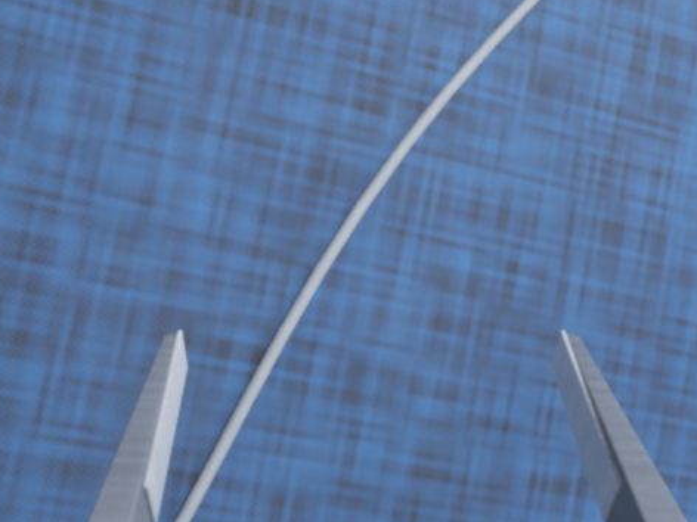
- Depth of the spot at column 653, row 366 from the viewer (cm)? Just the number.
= 28.7
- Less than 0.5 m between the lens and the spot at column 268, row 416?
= yes
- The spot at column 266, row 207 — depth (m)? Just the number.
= 0.254
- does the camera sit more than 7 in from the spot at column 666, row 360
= yes
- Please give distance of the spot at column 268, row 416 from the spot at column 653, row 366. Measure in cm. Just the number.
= 14.8
